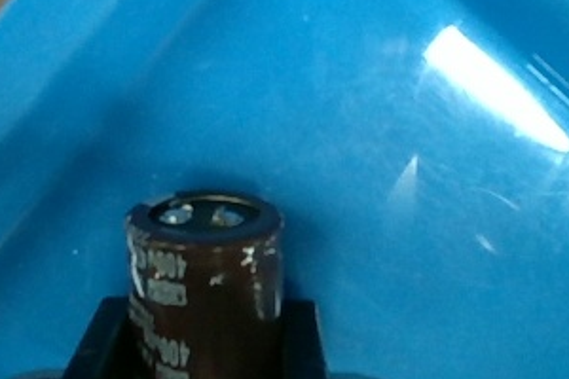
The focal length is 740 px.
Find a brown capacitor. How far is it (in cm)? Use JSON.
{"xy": [205, 270], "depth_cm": 12.9}
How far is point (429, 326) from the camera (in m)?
0.161
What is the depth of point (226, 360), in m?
0.133
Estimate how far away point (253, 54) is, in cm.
14.9
